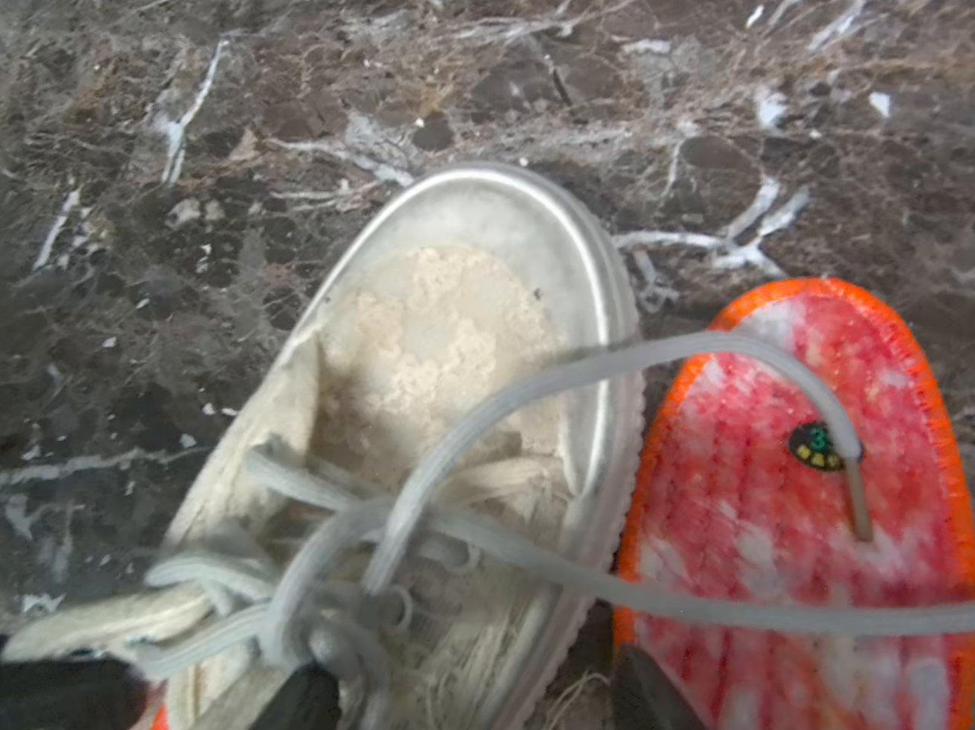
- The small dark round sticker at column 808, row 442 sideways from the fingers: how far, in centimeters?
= right: 8.7
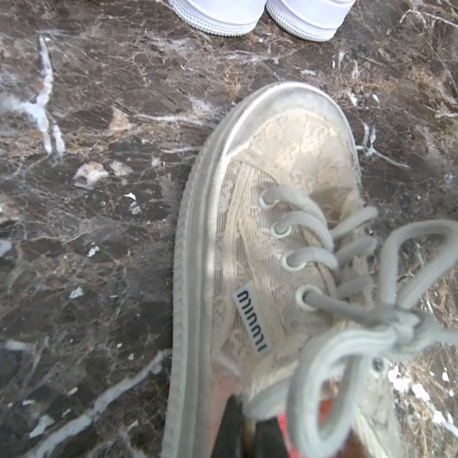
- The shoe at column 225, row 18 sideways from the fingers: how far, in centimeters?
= left: 1.1
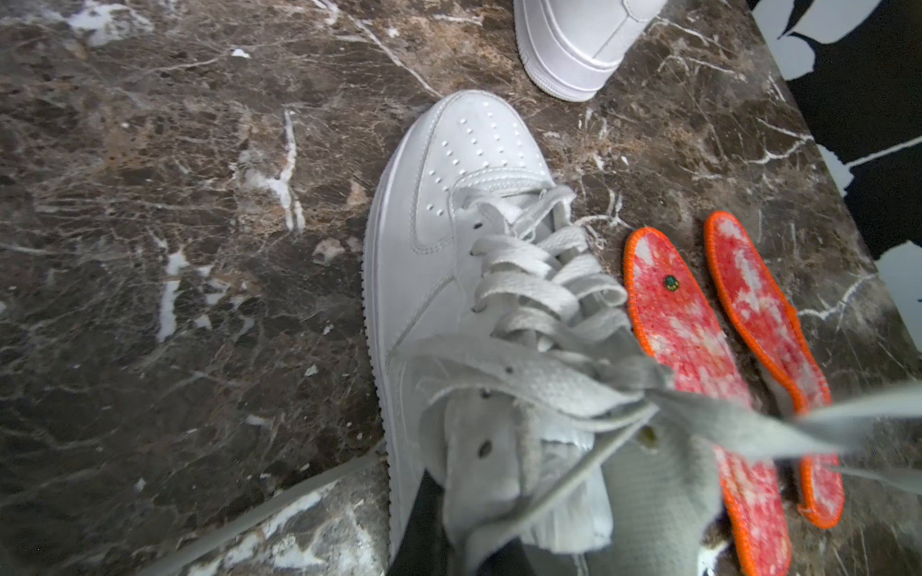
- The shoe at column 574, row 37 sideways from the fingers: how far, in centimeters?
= right: 8.6
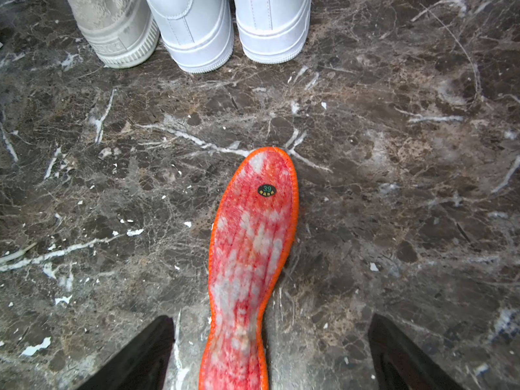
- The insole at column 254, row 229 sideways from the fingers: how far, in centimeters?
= left: 1.5
